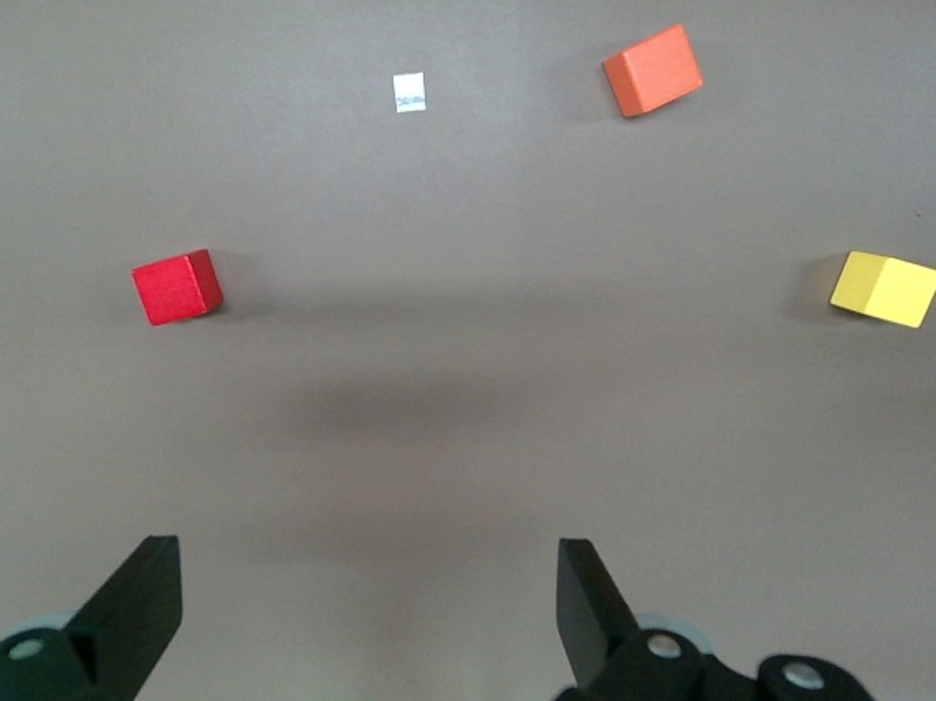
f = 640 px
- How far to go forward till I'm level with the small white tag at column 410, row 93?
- 15.1in
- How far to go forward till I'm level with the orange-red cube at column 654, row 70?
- 13.1in
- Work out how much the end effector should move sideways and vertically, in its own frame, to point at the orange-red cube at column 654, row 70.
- 7.5in to the right, then 8.4in up
